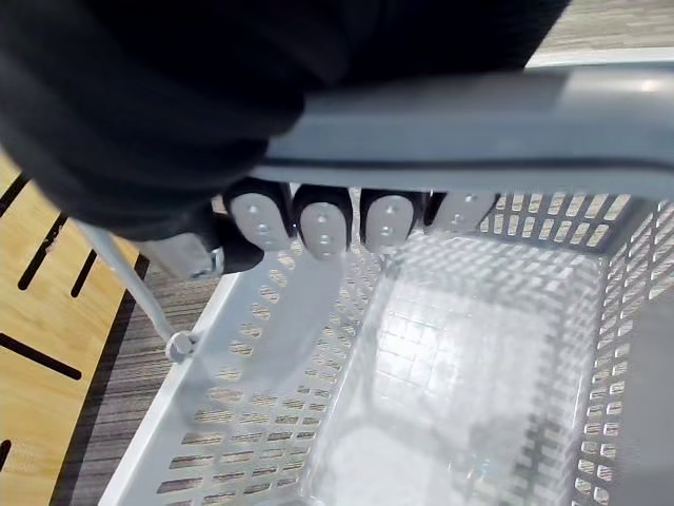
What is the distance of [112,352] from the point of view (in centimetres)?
73.0

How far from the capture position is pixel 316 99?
58 mm

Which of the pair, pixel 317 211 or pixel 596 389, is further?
pixel 596 389

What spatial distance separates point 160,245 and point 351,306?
25.7 centimetres

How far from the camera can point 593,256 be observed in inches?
11.76

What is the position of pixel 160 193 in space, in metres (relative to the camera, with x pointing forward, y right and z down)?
(0.061, -0.032, -0.014)

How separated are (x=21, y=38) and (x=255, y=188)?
1.78 inches

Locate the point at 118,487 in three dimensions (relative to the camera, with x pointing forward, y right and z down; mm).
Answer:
(152, -102, 108)

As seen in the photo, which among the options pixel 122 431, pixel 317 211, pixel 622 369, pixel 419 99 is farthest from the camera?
pixel 122 431

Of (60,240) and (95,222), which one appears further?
(60,240)

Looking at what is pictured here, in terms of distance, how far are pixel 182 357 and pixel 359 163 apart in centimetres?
15.5

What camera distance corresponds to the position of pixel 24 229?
23.24 inches

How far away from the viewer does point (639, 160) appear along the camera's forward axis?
0.05 metres

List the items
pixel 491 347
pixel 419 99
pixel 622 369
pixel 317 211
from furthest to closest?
pixel 491 347, pixel 622 369, pixel 317 211, pixel 419 99

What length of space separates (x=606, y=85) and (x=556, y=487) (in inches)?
12.73

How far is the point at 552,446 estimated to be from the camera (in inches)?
10.46

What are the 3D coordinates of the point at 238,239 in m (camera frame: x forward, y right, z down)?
(0.099, -0.028, -0.008)

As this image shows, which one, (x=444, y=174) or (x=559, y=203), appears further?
(x=559, y=203)

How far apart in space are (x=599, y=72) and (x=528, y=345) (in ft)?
1.02

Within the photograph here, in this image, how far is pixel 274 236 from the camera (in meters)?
0.09

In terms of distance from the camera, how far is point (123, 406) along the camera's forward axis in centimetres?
65.6

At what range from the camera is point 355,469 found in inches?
11.64

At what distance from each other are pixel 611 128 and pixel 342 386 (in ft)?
1.06
